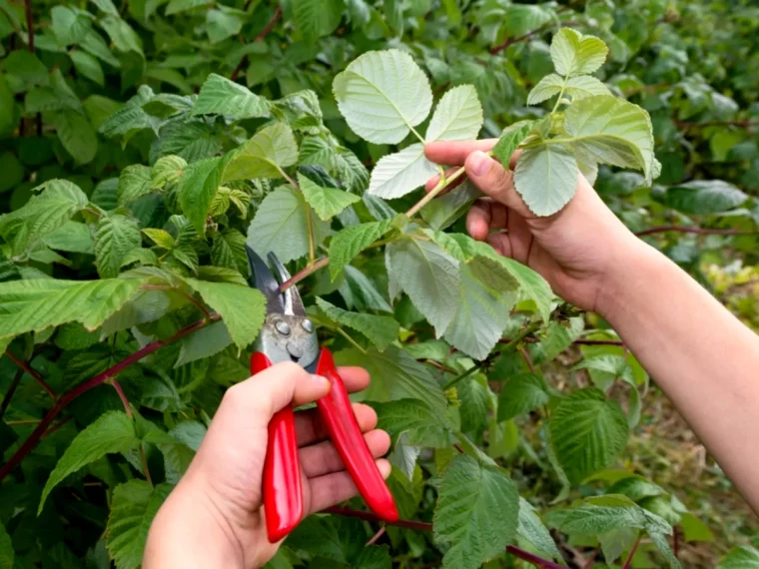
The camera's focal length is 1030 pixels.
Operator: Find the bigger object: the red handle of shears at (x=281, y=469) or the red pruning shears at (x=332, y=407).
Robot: red pruning shears
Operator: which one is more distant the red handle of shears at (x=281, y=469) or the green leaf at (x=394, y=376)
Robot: green leaf
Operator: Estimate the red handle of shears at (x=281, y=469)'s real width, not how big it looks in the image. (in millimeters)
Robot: 22
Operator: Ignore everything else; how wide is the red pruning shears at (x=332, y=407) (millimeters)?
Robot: 55
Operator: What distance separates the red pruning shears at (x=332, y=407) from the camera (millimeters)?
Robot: 732
